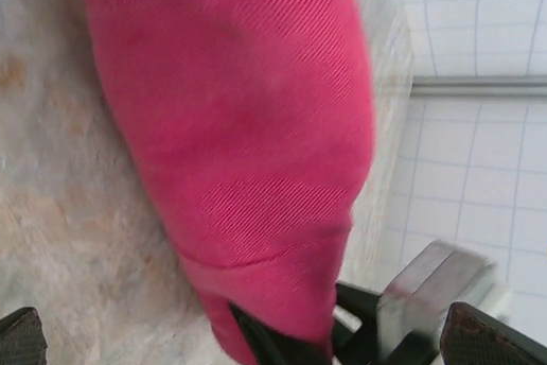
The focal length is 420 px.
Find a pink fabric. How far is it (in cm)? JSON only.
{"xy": [227, 28], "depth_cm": 11.9}
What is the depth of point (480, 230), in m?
0.73
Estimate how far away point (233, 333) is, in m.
0.24
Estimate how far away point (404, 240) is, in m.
0.79
